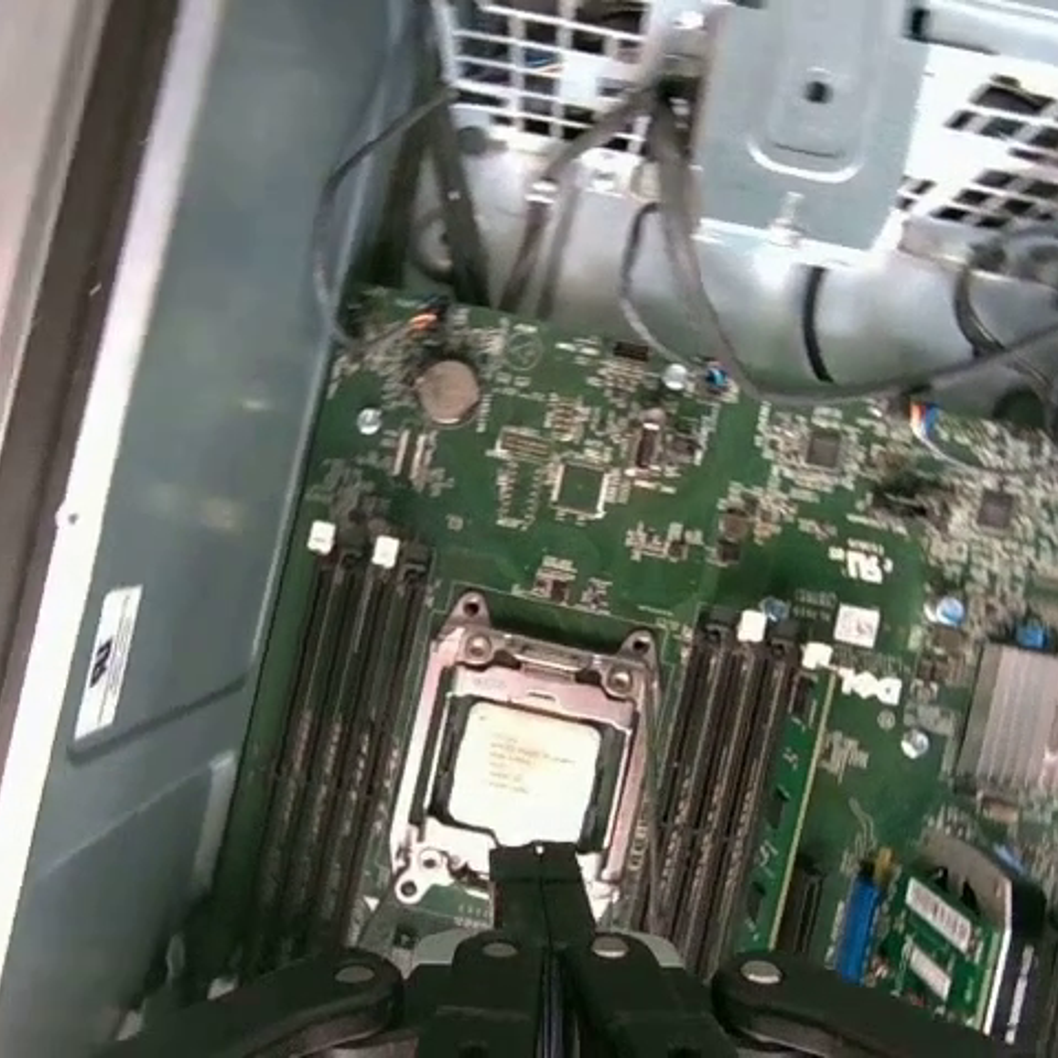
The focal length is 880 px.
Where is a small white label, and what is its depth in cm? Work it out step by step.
Location: (106, 664)
Edges: (92, 734), (125, 588)
Size in pixels = sqrt((125 - 92)^2 + (734 - 588)^2) = 150 px
True size: about 3.0 cm
Distance from the camera = focal length * true size / size in pixels = 880 * 3.0 / 150 = 17.6 cm
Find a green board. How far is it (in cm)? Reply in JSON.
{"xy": [666, 472], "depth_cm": 28.4}
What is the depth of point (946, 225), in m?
0.291
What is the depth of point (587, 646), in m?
0.283
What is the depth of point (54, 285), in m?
0.138
